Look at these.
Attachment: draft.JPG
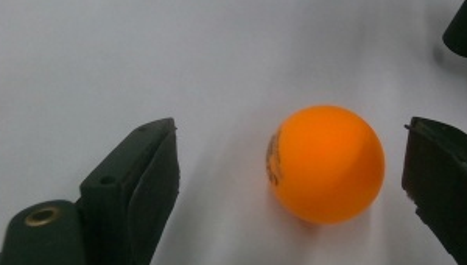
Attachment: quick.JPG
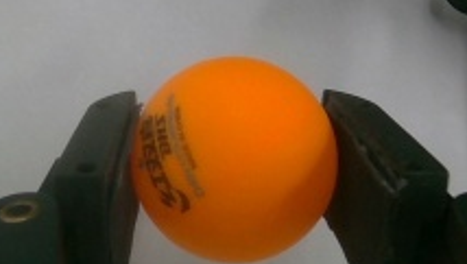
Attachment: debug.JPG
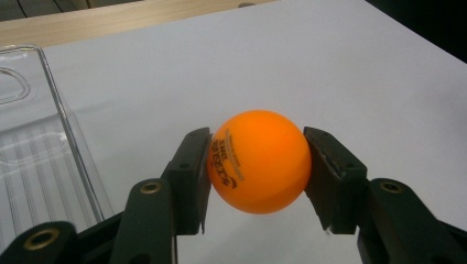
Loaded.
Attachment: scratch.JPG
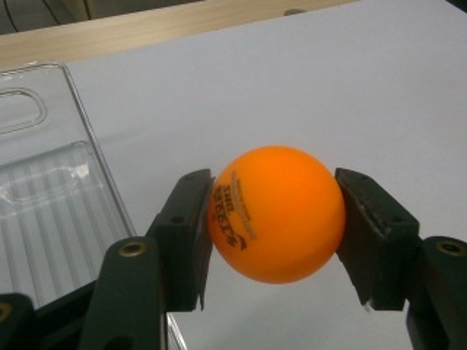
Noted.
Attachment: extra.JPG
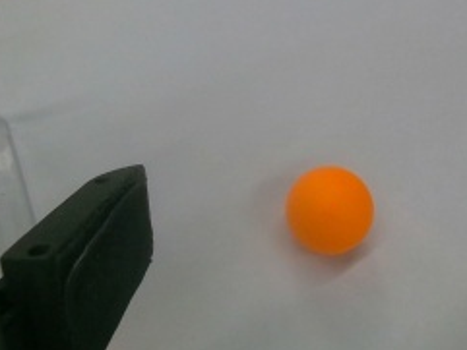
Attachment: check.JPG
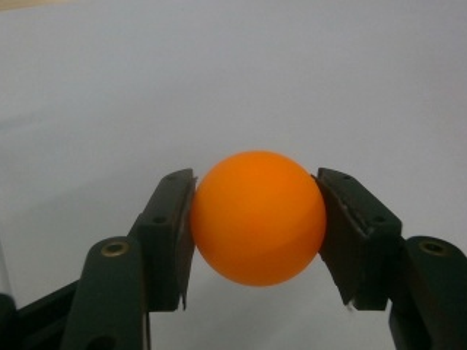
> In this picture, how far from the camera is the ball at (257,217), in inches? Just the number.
2.9
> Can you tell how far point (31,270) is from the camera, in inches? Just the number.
6.0
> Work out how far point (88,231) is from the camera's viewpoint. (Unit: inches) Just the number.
6.6
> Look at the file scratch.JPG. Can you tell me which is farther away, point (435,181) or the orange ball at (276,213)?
point (435,181)
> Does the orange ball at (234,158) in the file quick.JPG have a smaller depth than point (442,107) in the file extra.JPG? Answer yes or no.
yes
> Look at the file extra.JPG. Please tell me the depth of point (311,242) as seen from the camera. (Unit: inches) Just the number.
7.2
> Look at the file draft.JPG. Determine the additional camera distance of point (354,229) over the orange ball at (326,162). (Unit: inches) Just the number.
1.1
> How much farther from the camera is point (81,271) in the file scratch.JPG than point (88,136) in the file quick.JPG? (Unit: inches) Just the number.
4.9
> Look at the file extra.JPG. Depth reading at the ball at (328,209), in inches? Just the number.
6.9
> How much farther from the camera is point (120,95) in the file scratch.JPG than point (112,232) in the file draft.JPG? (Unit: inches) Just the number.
8.9
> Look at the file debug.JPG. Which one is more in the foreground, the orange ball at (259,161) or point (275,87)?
orange ball at (259,161)
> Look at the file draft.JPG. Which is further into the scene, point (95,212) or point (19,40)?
point (19,40)
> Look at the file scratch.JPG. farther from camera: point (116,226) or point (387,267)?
point (116,226)
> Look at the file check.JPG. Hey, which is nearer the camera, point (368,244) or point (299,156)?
point (368,244)
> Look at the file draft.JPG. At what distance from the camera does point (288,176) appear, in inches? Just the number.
4.1
